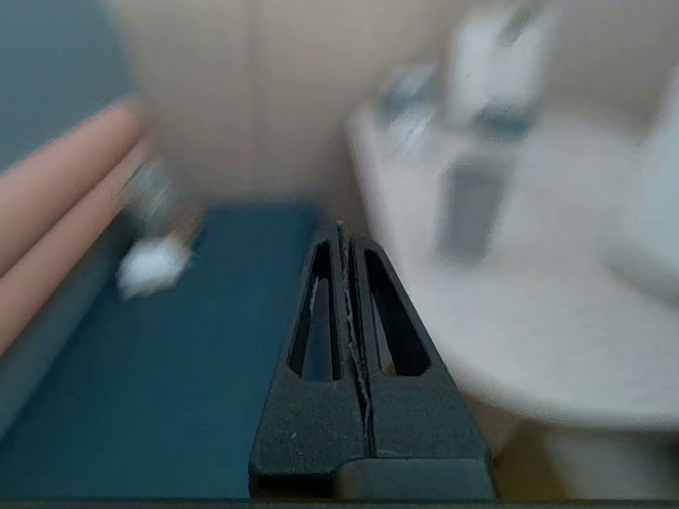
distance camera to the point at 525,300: 52.0 centimetres
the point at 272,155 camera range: 145.3 centimetres
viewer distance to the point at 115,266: 108.8 centimetres
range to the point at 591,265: 58.9 centimetres
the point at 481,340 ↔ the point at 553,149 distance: 69.9 centimetres
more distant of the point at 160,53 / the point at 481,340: the point at 160,53
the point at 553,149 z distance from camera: 100.5 centimetres
